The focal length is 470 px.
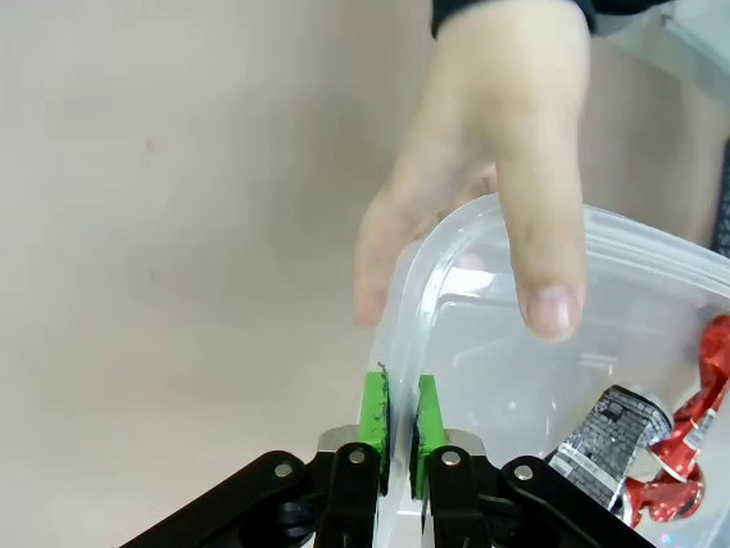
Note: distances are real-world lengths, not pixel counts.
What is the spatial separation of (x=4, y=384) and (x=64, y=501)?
120mm

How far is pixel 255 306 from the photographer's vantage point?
0.337 metres

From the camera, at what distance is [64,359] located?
309 mm

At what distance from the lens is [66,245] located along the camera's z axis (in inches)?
11.73

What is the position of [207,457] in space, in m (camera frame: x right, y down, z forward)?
(-0.130, 0.149, 0.346)

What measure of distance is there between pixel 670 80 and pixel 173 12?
1.563ft

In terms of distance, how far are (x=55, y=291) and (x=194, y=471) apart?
0.601ft

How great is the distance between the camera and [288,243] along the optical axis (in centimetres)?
33.5

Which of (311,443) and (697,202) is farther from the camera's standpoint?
(697,202)

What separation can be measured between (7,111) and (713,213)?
70.2 cm

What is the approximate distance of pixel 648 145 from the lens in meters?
0.393

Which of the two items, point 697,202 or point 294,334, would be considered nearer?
point 294,334

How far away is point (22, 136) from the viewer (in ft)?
0.906

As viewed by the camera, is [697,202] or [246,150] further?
[697,202]

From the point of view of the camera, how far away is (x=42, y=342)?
0.992 ft

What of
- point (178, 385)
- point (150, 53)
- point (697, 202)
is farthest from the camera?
point (697, 202)

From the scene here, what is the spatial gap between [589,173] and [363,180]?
0.209m

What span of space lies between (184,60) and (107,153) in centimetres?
8.7

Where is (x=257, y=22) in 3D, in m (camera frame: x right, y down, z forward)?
(-0.080, -0.187, 0.305)

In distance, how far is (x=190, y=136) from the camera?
0.309 m

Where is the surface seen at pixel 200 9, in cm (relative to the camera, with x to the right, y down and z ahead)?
(-12.3, -19.8, 29.4)

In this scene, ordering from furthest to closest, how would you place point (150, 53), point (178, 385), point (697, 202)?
1. point (697, 202)
2. point (178, 385)
3. point (150, 53)

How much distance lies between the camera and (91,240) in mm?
302
